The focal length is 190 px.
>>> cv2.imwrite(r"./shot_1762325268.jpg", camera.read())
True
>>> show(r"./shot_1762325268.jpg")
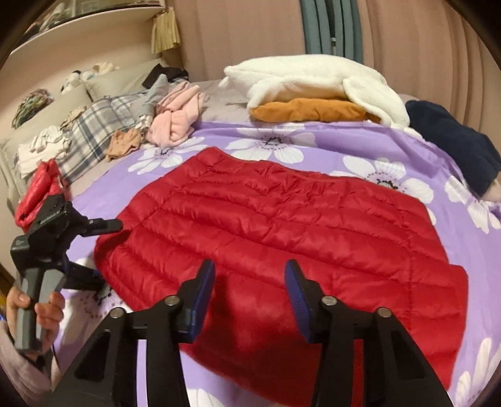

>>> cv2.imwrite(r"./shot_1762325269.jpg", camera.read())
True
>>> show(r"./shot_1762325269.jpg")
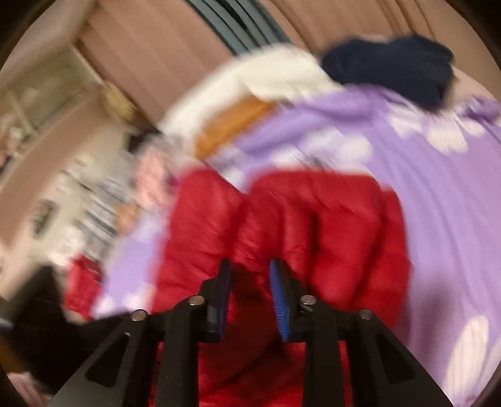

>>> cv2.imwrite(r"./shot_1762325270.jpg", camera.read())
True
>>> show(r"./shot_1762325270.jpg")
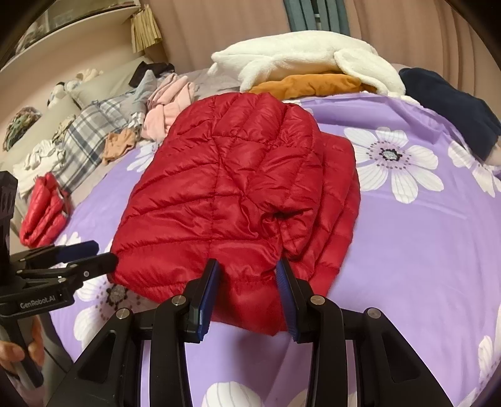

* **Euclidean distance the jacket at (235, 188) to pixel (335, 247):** 10 centimetres
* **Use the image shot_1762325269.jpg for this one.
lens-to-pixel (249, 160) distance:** 51 centimetres
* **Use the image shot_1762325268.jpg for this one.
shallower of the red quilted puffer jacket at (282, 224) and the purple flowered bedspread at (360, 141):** the red quilted puffer jacket
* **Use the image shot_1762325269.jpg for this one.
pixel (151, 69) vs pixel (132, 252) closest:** pixel (132, 252)
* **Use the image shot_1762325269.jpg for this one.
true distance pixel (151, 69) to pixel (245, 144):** 130 centimetres
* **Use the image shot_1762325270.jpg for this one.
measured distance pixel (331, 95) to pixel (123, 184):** 58 centimetres
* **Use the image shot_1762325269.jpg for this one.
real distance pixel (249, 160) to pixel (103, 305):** 74 centimetres
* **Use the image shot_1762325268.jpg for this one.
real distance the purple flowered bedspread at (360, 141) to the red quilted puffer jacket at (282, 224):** 36 centimetres
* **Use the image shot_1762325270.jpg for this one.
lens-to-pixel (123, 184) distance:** 44 centimetres
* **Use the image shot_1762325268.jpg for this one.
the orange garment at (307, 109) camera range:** 41 centimetres
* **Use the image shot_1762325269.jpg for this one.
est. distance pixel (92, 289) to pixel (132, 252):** 27 centimetres
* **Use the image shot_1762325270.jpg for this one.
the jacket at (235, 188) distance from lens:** 14 centimetres
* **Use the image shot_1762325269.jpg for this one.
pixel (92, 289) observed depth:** 54 centimetres
